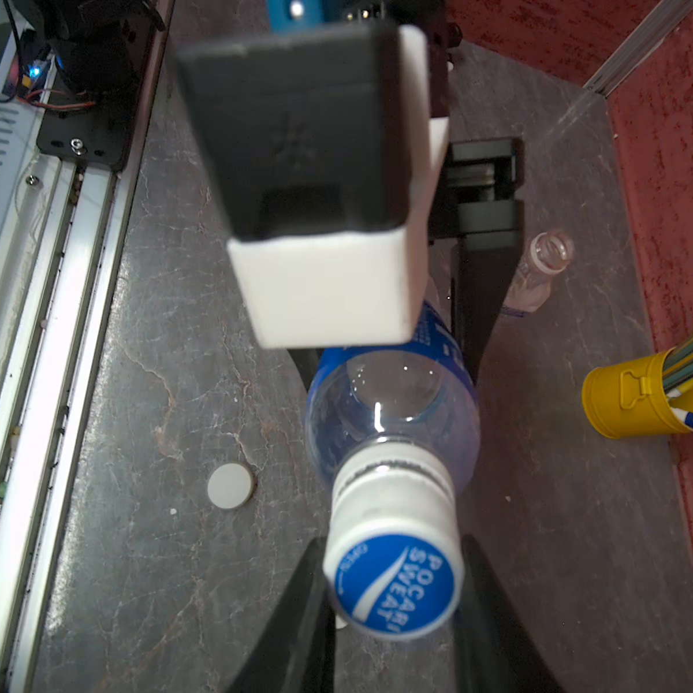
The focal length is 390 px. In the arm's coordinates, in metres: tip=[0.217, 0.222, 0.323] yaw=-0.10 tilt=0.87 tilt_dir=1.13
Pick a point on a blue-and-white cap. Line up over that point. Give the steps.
Blue-and-white cap: pixel (392, 564)
Going straight down, the gripper lands at: (394, 561)
Gap right in the image ≈ -0.009 m
Gap up in the image ≈ 0.003 m
Image right, in the arm's axes = (cos(yaw), sin(yaw)) = (cos(-0.10), sin(-0.10)) = (0.995, -0.100)
Image up, in the arm's axes = (-sin(yaw), cos(yaw)) = (0.100, 0.995)
Move = gap right · image right + gap up · image up = -0.009 · (0.995, -0.100) + 0.003 · (0.100, 0.995) = (-0.009, 0.004) m
New position = tip + move = (0.217, 0.222) + (-0.009, 0.004) = (0.208, 0.226) m
Length of the move = √((-0.009)² + 0.004²) = 0.010 m
Lined up already (within 0.02 m)? 0.010 < 0.02, so yes
